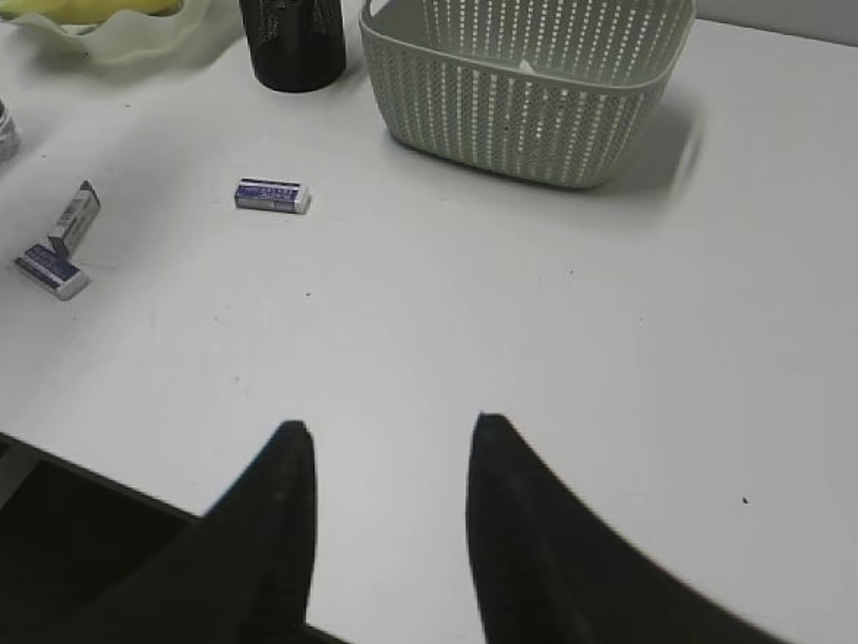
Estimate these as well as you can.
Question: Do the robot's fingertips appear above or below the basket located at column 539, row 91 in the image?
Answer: Below

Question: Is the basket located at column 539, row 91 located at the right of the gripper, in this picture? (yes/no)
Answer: Yes

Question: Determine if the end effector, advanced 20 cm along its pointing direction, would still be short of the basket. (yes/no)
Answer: Yes

